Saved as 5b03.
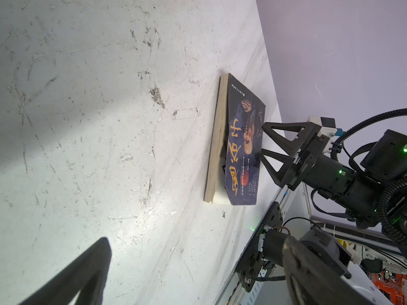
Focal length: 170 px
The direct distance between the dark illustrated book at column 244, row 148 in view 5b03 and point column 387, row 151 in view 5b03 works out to 7.7 inches.
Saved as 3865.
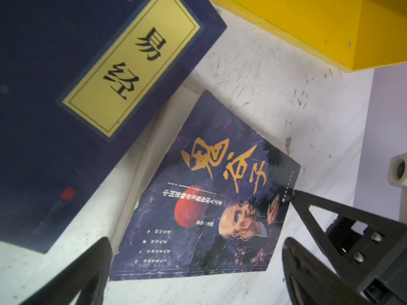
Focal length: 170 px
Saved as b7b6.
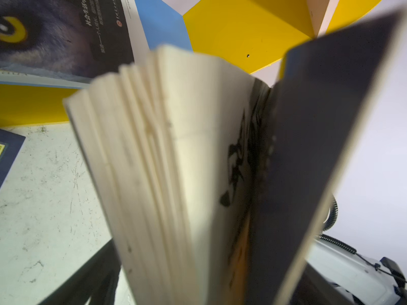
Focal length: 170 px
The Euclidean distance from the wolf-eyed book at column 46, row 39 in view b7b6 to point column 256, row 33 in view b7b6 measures 15.0 inches.
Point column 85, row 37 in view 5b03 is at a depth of 6.6 inches.
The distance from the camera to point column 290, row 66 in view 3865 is 9.4 inches.
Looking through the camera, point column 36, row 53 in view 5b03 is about 5.7 inches away.
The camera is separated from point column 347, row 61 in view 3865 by 12.3 inches.
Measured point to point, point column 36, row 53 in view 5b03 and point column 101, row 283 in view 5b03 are 7.1 inches apart.
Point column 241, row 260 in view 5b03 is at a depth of 14.1 inches.
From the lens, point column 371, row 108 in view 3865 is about 18.8 inches away.
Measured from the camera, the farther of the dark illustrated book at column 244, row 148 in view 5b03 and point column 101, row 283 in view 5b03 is the dark illustrated book at column 244, row 148 in view 5b03.
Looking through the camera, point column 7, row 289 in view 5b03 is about 5.3 inches away.
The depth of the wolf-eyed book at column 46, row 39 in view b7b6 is 4.9 inches.
